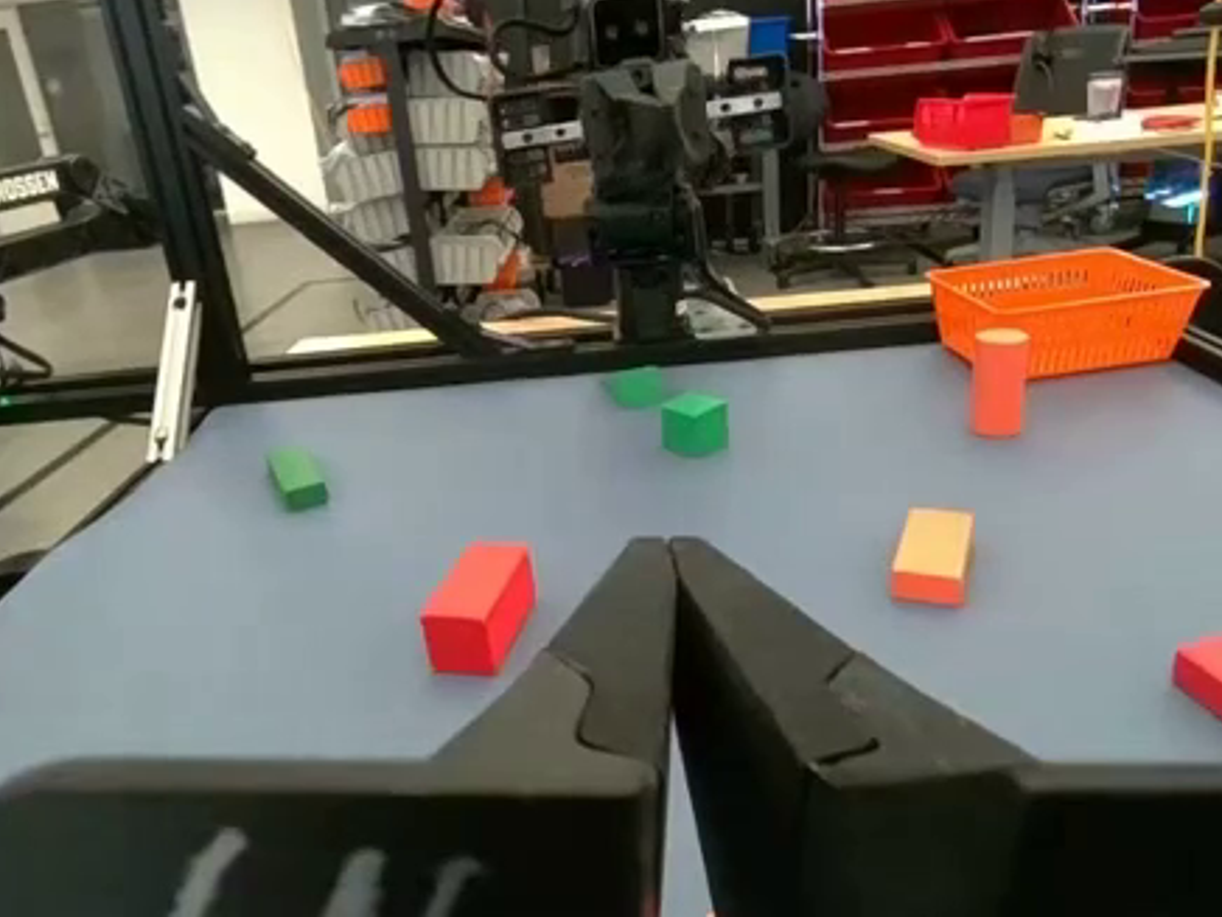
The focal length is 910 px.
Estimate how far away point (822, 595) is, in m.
0.411
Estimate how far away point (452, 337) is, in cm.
72.4
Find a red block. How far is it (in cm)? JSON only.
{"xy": [480, 604], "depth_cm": 37.9}
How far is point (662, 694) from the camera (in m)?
0.066
